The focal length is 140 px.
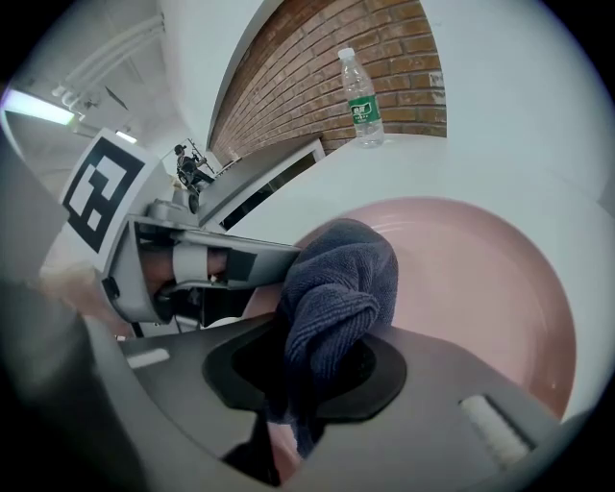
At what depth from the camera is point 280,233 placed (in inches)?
8.52

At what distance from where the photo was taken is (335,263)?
0.09m

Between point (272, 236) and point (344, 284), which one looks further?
point (272, 236)

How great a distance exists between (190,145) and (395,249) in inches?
181.97

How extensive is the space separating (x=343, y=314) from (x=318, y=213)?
16.6 cm

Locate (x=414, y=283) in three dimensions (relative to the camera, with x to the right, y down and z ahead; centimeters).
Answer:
(8.8, 3.6, 10.1)

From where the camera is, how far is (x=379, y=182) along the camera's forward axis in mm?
205

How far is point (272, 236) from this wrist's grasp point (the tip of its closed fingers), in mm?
135

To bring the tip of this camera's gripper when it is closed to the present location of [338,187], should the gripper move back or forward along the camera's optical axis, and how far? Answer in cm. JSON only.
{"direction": "forward", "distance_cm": 13.0}

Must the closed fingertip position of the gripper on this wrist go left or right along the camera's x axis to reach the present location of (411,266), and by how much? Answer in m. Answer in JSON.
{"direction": "right", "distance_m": 0.097}

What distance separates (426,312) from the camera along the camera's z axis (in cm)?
8.4

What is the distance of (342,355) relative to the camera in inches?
2.40

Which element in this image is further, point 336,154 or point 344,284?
point 336,154

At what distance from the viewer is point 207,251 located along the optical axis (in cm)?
7.3

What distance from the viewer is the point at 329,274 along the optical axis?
84mm

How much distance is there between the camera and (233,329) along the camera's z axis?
0.07m

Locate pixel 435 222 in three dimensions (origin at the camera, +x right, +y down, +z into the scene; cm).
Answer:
(11.7, -1.6, 10.7)

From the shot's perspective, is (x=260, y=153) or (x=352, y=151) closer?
(x=352, y=151)

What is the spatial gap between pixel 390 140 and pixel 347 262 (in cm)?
37.7

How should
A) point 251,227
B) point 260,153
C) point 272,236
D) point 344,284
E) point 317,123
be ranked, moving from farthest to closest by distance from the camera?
point 260,153 → point 317,123 → point 251,227 → point 272,236 → point 344,284

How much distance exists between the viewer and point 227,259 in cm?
8.0

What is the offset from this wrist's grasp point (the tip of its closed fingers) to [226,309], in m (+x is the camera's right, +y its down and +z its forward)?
(-0.065, 0.009, 0.006)

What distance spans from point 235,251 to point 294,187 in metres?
0.25

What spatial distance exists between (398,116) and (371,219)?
0.57m

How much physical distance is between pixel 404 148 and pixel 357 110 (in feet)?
0.42

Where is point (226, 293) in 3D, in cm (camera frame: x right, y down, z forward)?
(-6.9, 4.6, 11.0)

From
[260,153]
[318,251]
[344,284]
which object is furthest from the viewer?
[260,153]
